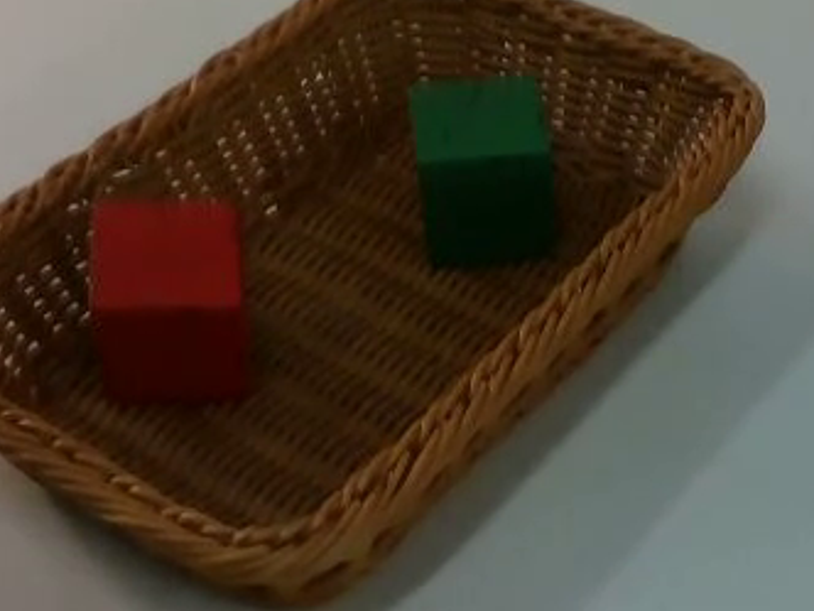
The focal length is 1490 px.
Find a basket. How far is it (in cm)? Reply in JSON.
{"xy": [395, 364], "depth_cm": 54.7}
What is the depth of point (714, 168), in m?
0.535
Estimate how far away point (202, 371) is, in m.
0.518
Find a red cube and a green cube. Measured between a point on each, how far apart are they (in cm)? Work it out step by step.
Red cube: pixel (167, 303), depth ≈ 49.2 cm
Green cube: pixel (484, 138), depth ≈ 54.8 cm
Difference across the image ≈ 12.1 cm
Depth difference = 54.8 − 49.2 = 5.6 cm
Straight-line distance = √(difference across the image² + depth difference²) = √(12.1² + 5.6²) = 13.3 cm
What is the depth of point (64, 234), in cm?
53.5
